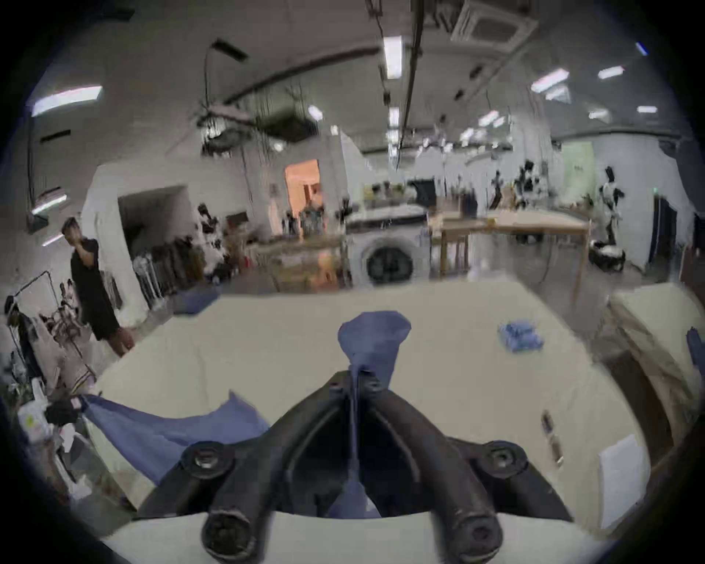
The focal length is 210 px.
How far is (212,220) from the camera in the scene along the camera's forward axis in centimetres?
328.4

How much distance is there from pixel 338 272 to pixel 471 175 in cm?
702.5

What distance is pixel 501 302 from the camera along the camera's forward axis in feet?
2.31

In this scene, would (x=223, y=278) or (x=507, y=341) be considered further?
(x=223, y=278)

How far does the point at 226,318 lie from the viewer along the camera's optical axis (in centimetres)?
94.3

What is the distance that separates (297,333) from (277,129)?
5.77 metres

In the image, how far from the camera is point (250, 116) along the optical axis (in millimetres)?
3419

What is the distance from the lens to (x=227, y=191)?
495.9 centimetres

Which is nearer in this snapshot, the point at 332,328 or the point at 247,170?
the point at 332,328

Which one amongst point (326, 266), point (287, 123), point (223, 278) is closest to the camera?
point (326, 266)

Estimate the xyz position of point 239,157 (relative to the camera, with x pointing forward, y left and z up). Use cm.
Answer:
(513.6, 353.0, 389.7)

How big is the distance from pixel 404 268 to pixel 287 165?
6.12 metres

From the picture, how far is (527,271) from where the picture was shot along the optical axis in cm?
213.7

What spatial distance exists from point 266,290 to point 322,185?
437.6 centimetres

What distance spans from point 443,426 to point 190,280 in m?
5.61

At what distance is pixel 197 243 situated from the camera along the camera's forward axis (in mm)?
3303

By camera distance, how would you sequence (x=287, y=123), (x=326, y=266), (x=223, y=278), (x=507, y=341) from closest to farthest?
1. (x=507, y=341)
2. (x=326, y=266)
3. (x=223, y=278)
4. (x=287, y=123)

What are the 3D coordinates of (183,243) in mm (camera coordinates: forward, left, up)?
(3679, 3826, 886)

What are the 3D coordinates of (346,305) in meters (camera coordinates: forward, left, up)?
(0.925, 0.027, -0.104)

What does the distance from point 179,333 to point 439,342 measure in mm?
1209

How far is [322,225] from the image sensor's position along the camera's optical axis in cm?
175.4

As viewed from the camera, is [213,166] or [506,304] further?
[213,166]

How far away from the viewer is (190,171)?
3.68 metres
